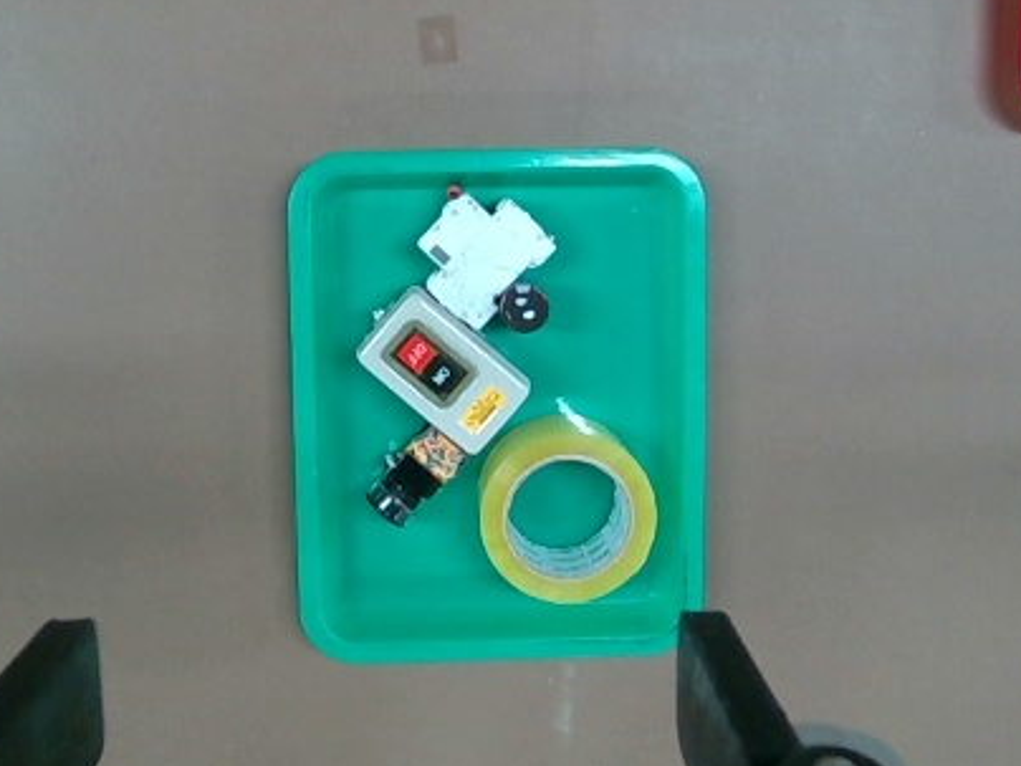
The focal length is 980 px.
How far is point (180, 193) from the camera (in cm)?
63.5
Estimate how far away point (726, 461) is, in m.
0.664
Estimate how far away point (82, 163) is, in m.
0.631
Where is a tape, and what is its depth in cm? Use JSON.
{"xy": [585, 570], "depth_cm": 62.5}
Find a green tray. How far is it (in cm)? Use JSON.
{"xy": [415, 592], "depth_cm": 66.3}
